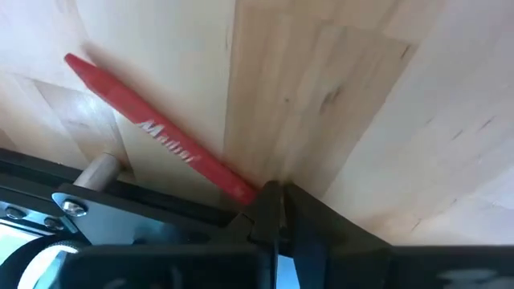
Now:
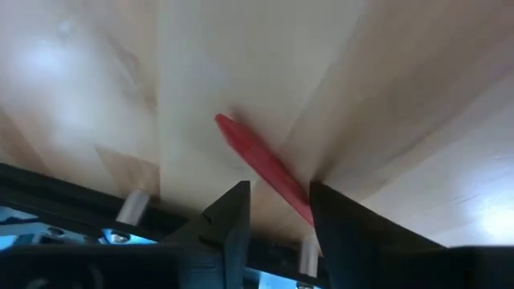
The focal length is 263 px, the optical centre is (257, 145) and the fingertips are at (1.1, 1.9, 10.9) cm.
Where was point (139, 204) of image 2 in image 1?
[105, 168]
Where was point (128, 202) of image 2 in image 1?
[92, 166]
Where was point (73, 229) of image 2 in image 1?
[34, 206]
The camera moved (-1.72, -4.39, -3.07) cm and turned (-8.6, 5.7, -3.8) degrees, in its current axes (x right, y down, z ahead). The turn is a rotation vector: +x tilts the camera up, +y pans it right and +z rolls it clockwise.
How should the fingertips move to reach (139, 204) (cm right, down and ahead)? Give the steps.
Same point in image 1: (105, 168)
Lens distortion: small
Without the rotation = (105, 168) rotated by (8.6, -5.7, 3.8) degrees = (68, 117)
Shift in y = 117 - 204 = -87 px
Pixels from centre = 117 - 145 = -28 px
Depth = (focal length * move down - pixels from centre * move ahead) / shift = (263 * (-4.39) - (-28) * (-3.07)) / (-87) = (-1154.57 - 85.96) / (-87) = -1240.53 / (-87) = 14.3 cm
Right of the camera = (x - centre x) * depth / focal length = (139 - 257) * 14.3 / 263 = -6.4 cm
Down from the camera = (y - centre y) * depth / focal length = (204 - 145) * 14.3 / 263 = 3.2 cm
Offset = (right, down, depth) - fingertips = (-6.4, 3.2, 14.3) - (1.1, 1.9, 10.9) = (-7.5, 1.3, 3.4) cm
Between the fingers? no
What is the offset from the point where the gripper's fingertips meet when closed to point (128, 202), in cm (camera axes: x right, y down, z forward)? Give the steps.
Same point in image 1: (92, 166)
Lens distortion: small
Without the rotation = (92, 166) rotated by (8.6, -5.7, 3.8) degrees = (53, 114)
Shift in y = 114 - 202 = -88 px
Pixels from centre = 114 - 145 = -31 px
Depth = (focal length * move down - pixels from centre * move ahead) / shift = (263 * (-4.39) - (-31) * (-3.07)) / (-88) = (-1154.57 - 95.17) / (-88) = -1249.74 / (-88) = 14.2 cm
Right of the camera = (x - centre x) * depth / focal length = (128 - 257) * 14.2 / 263 = -7.0 cm
Down from the camera = (y - centre y) * depth / focal length = (202 - 145) * 14.2 / 263 = 3.1 cm
Offset = (right, down, depth) - fingertips = (-7.0, 3.1, 14.2) - (1.1, 1.9, 10.9) = (-8.1, 1.2, 3.3) cm
Between the fingers? no
